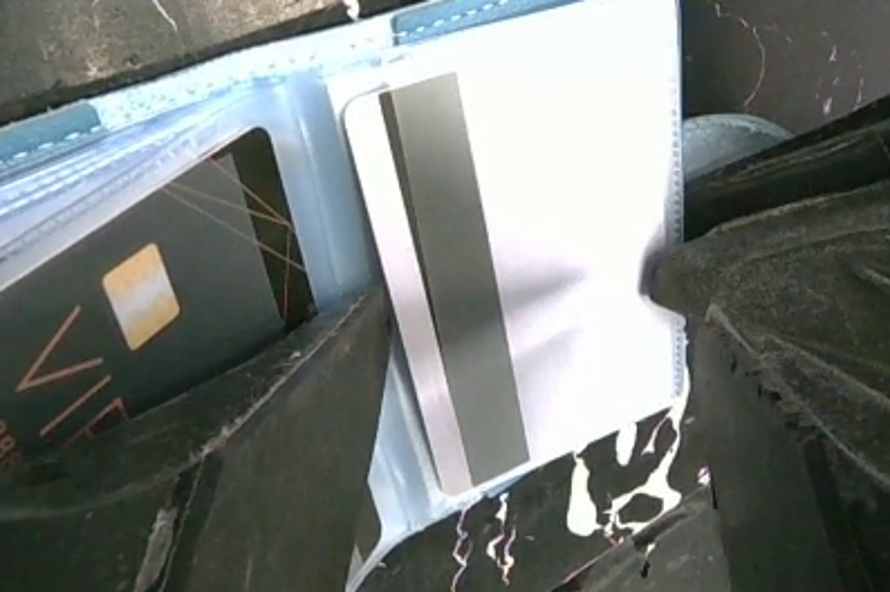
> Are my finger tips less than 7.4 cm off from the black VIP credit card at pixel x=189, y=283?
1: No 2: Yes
2
